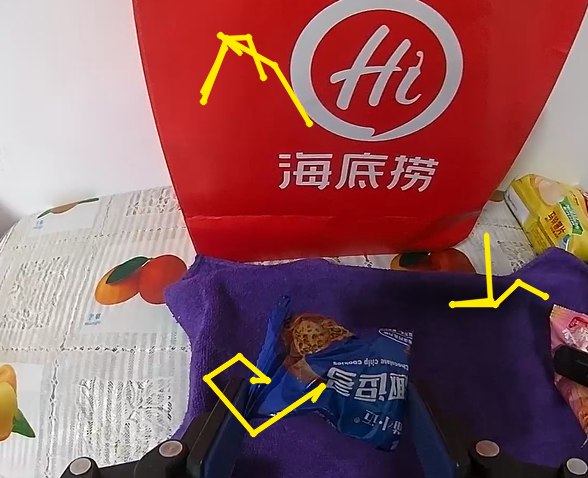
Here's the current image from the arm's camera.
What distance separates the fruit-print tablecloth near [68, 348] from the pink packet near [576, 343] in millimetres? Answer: 354 mm
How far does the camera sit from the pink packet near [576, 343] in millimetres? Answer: 134 mm
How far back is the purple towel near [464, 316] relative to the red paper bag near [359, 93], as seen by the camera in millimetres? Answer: 56 mm
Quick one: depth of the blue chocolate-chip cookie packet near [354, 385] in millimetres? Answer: 100 mm
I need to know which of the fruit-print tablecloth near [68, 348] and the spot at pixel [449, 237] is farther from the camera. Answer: The spot at pixel [449, 237]
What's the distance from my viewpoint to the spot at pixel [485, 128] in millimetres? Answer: 162 mm
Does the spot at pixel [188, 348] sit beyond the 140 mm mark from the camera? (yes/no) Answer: Yes
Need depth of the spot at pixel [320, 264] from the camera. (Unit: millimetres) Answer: 203 mm
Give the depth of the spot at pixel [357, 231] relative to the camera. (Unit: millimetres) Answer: 229 mm
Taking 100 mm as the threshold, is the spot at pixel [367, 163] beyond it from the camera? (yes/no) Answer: Yes
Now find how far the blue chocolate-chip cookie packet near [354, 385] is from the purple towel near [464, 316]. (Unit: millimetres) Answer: 146 mm
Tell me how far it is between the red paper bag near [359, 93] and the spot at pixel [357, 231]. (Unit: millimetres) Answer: 106 mm
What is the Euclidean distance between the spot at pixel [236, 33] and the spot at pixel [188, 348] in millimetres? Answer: 186 mm
